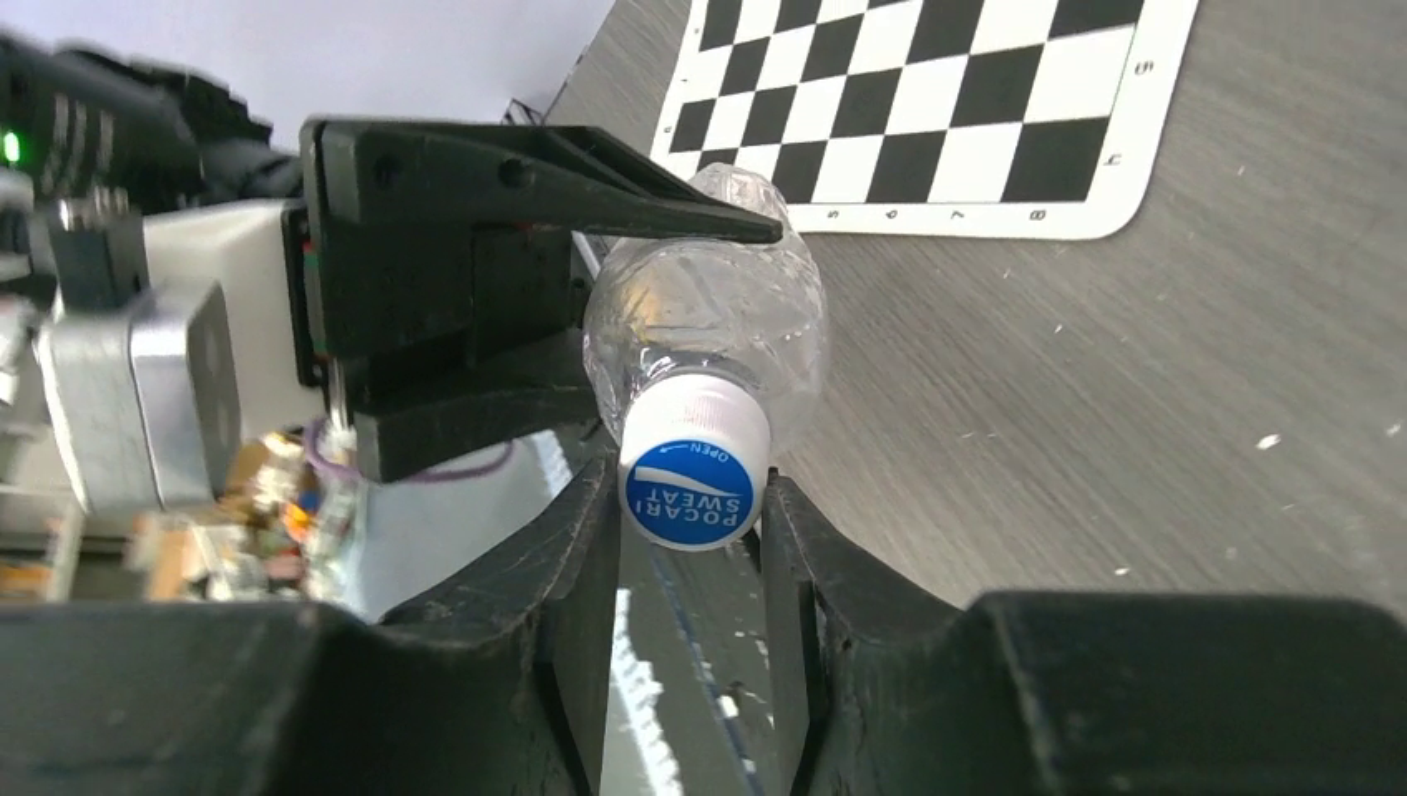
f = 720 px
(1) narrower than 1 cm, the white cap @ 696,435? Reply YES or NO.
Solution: NO.
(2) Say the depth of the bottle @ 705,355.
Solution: 16.5 cm.
